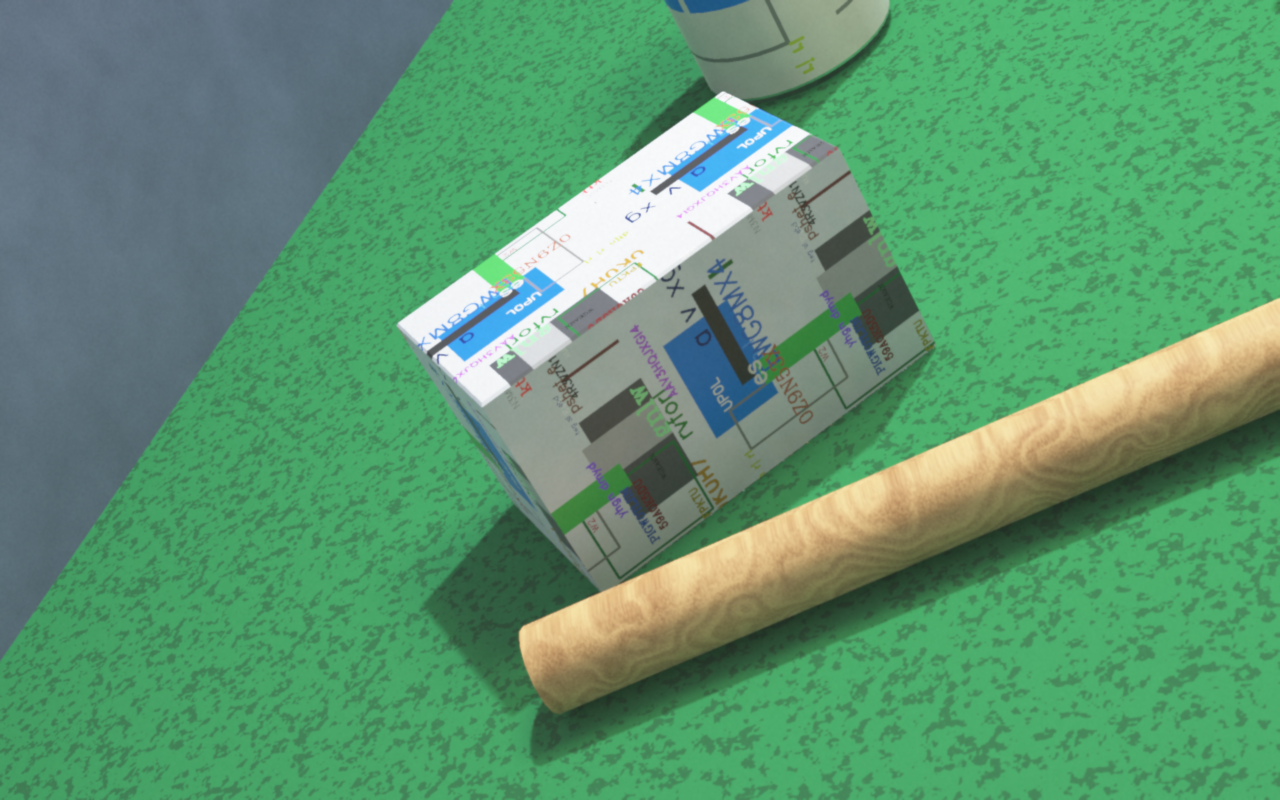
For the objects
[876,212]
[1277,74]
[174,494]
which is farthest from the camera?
[174,494]

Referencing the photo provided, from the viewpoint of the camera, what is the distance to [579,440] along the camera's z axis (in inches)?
23.41

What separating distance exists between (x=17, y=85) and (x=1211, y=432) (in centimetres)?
45.8

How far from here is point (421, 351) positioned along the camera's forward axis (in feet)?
2.041

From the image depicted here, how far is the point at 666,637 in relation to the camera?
56.2cm

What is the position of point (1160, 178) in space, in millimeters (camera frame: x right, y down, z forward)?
(154, -65, 649)

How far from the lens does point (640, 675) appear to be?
570 mm

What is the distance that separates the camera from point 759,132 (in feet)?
2.048

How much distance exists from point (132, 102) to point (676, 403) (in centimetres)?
33.1

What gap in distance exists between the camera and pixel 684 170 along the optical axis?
628 mm

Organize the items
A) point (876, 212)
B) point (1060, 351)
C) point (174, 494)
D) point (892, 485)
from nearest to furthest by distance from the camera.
1. point (892, 485)
2. point (1060, 351)
3. point (876, 212)
4. point (174, 494)

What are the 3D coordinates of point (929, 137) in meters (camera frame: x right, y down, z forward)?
(0.096, -0.087, 0.729)

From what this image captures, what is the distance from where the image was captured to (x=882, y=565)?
554 millimetres

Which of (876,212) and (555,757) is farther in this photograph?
(876,212)

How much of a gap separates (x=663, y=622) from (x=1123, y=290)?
16.5cm

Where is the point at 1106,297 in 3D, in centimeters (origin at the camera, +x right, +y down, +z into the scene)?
(13.1, -2.9, 61.6)

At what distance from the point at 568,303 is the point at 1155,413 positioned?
0.527 feet

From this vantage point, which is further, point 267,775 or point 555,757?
point 267,775

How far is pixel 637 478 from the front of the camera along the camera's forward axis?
607 mm

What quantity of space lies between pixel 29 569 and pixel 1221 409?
1.389 feet

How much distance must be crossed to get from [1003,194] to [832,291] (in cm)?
9.7

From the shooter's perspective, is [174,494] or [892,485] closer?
[892,485]

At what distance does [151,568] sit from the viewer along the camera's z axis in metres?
0.747
